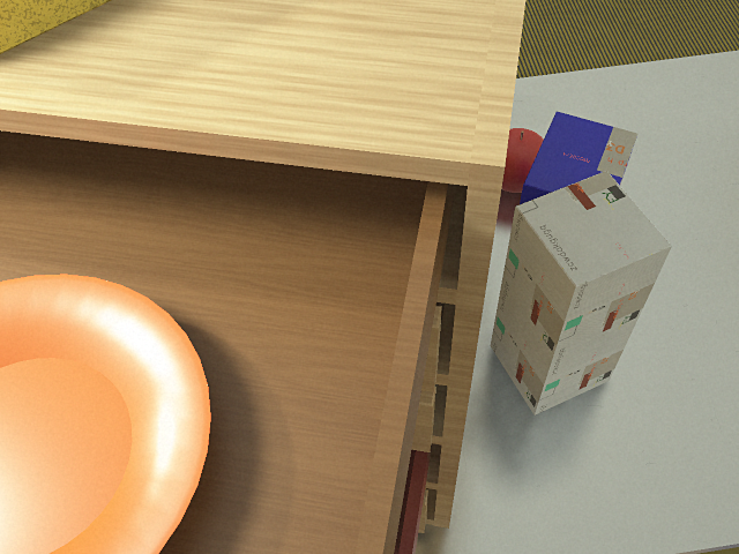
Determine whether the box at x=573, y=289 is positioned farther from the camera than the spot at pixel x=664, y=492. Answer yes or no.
No.
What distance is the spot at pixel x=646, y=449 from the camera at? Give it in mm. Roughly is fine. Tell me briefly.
I'd estimate 655 millimetres.
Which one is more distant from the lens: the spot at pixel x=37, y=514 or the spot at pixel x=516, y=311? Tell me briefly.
I'd go with the spot at pixel x=516, y=311.
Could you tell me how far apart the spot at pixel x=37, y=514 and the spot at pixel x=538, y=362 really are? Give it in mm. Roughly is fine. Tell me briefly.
It comes to 420 millimetres.
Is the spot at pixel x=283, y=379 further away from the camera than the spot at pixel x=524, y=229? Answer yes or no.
No.
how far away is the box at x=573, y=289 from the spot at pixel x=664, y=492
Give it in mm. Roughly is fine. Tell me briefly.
I'd say 228 millimetres.
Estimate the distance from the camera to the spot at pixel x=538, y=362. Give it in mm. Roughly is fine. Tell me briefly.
Approximately 621 millimetres.
